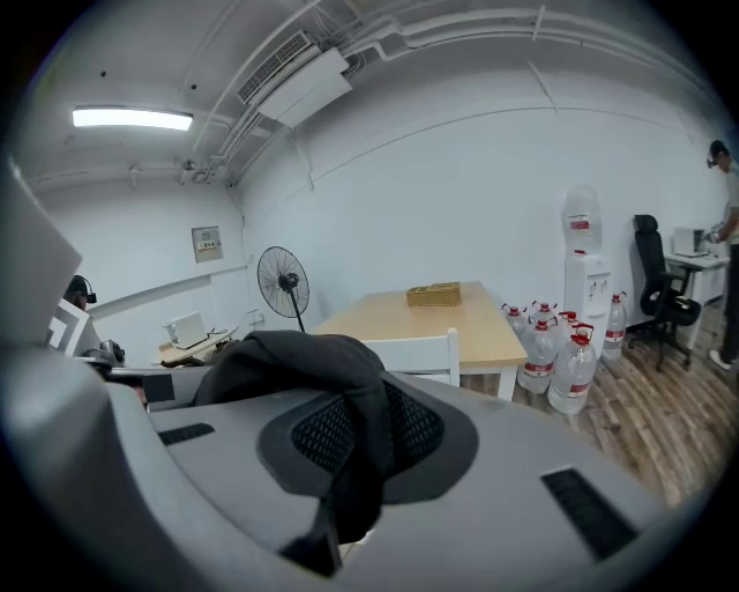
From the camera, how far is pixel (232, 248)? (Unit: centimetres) 266.8
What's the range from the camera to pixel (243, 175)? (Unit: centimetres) 238.5
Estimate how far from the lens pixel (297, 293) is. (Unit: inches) 77.5
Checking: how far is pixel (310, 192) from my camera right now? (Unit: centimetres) 196.4
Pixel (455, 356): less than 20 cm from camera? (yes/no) No
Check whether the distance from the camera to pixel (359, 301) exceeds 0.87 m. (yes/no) Yes
